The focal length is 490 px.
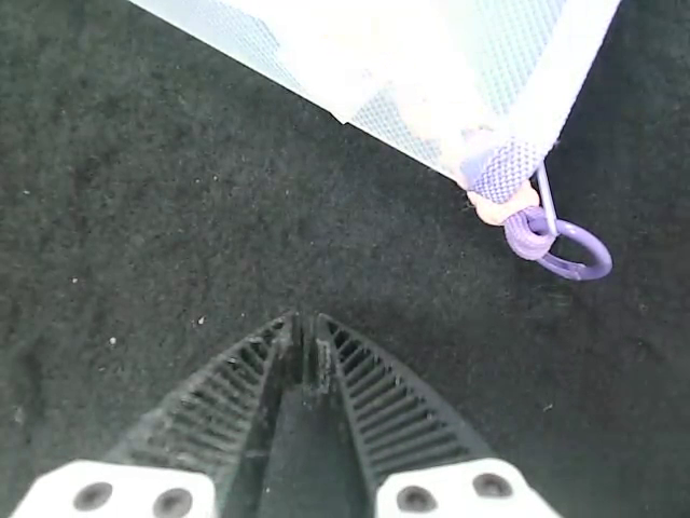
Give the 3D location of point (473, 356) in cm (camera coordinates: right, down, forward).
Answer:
(3.8, 3.0, 14.0)

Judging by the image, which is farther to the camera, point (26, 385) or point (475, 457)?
point (26, 385)

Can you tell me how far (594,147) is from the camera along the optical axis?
5.70 inches

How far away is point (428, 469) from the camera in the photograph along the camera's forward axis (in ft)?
0.27

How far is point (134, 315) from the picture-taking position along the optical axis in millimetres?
138

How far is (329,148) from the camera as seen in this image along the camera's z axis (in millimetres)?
143

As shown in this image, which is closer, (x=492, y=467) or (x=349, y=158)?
(x=492, y=467)

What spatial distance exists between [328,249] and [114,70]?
8.1 cm

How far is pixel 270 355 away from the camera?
4.31 inches

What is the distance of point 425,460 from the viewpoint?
0.09 m

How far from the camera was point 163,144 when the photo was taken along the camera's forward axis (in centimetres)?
14.2

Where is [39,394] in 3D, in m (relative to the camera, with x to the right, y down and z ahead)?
(-0.083, 0.039, 0.136)

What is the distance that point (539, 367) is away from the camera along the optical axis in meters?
0.14

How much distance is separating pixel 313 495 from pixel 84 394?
69mm

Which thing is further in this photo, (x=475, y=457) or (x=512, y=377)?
(x=512, y=377)

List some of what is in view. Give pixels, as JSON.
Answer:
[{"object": "purple zipper ring", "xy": [561, 251]}]

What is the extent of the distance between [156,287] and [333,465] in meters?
0.07
